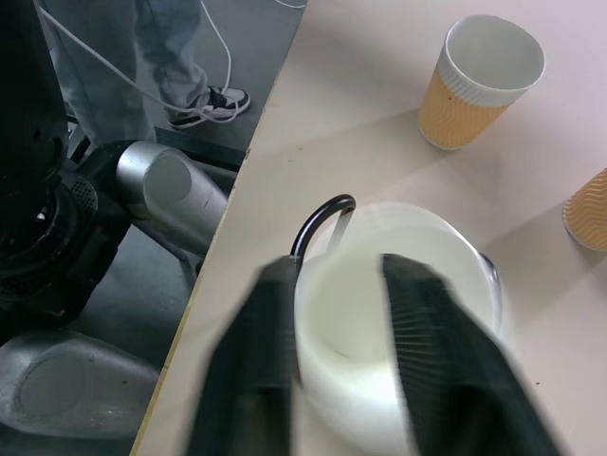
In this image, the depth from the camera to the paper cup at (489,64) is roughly 287 mm.
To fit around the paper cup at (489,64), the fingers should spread 64 mm.
